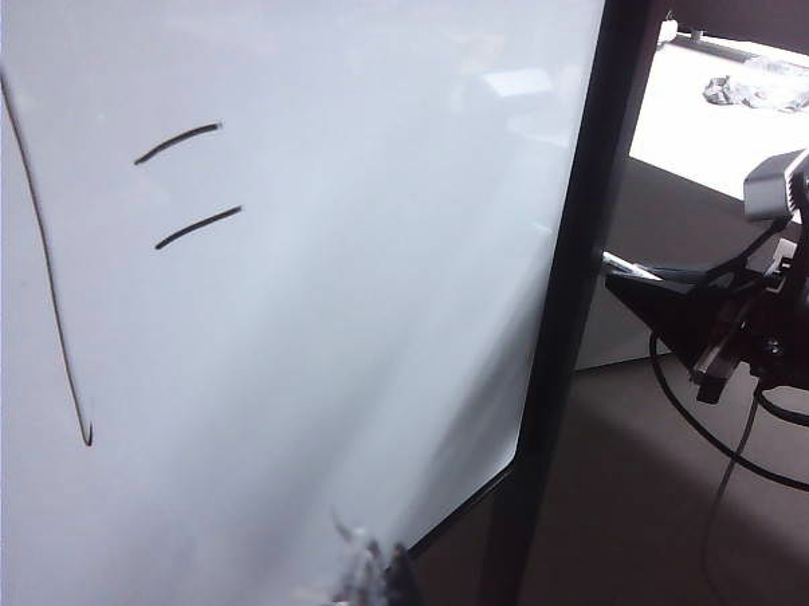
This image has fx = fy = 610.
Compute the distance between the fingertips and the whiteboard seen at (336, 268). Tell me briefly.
I'd put it at 17.0 cm.

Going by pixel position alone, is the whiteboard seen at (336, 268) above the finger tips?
Yes.

